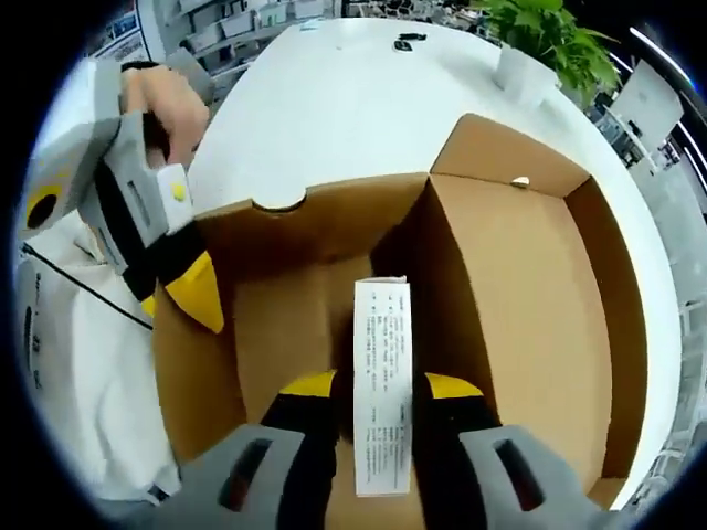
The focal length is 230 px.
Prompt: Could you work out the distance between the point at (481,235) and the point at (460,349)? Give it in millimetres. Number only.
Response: 55

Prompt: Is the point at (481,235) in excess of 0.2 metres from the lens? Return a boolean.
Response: False

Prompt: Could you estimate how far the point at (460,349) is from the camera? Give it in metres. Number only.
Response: 0.100

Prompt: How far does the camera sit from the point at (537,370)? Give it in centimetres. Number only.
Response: 8.2

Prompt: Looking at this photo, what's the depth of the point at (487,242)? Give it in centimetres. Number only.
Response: 10.1

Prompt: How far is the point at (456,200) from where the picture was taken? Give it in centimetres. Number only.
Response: 10.7

